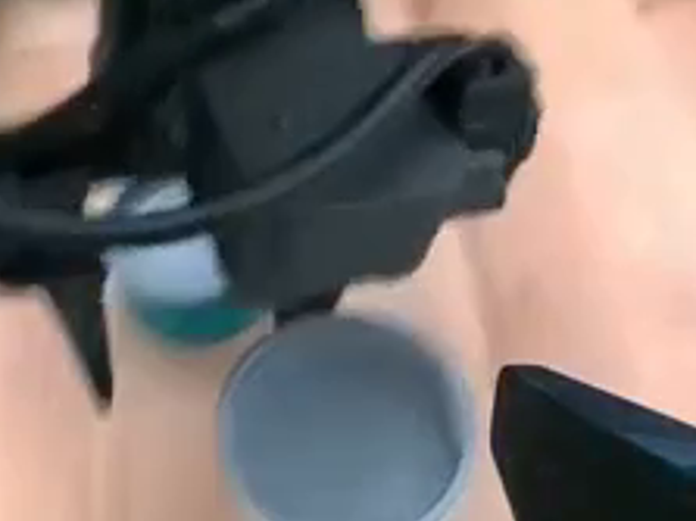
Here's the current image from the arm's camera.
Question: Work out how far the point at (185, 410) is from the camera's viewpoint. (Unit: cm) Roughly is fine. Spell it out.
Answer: thirty-five centimetres

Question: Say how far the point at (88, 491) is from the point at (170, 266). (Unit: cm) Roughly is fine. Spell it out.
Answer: eight centimetres

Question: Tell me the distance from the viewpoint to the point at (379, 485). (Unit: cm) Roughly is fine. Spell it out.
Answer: twenty-six centimetres

